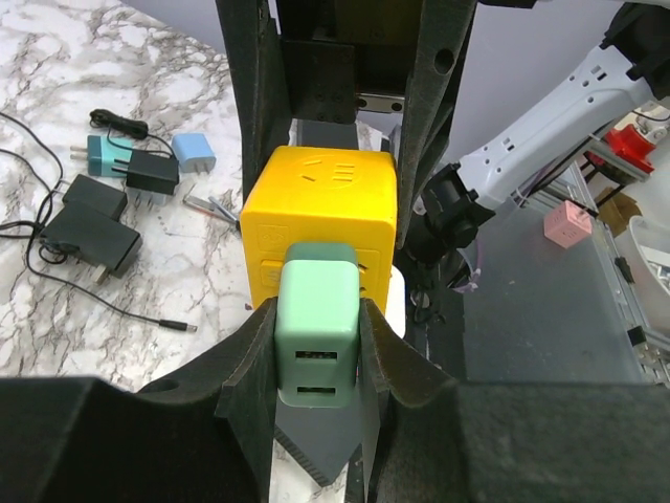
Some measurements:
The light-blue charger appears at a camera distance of 19.9 inches.
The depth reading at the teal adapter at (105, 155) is 17.6 inches.
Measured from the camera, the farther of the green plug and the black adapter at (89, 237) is the black adapter.
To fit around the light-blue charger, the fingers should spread 1.9 inches.
